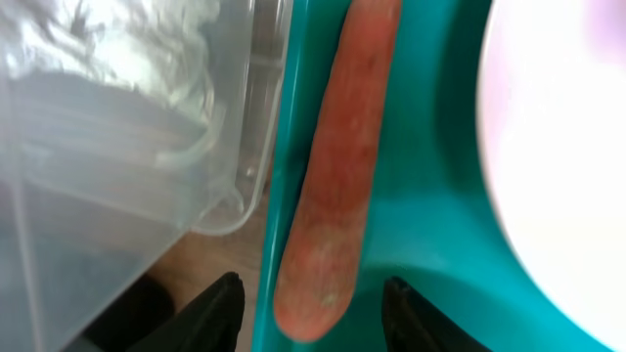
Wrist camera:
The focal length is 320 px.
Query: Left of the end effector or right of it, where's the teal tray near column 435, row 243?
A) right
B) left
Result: A
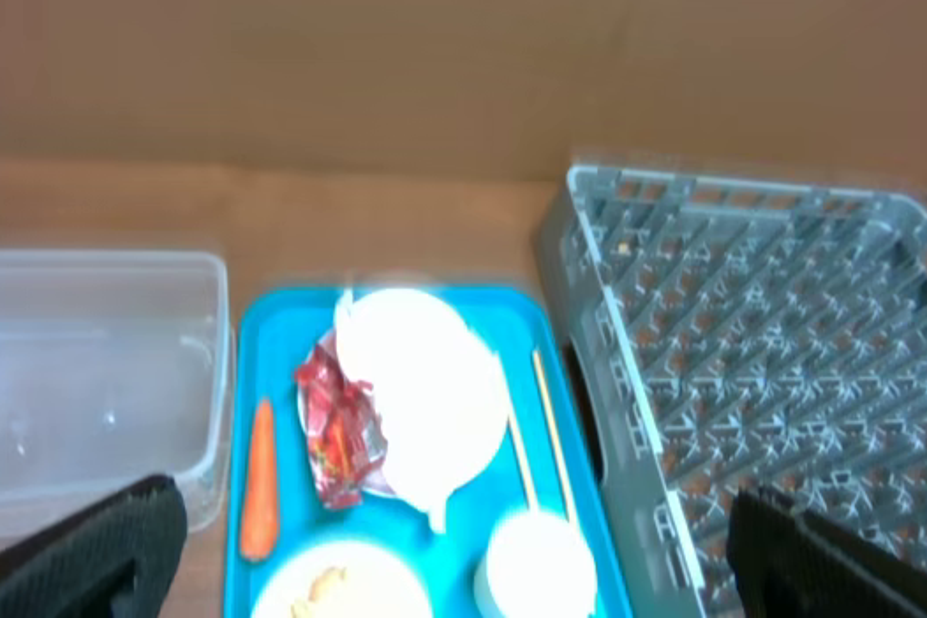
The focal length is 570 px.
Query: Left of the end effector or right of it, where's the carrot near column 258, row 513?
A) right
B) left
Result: B
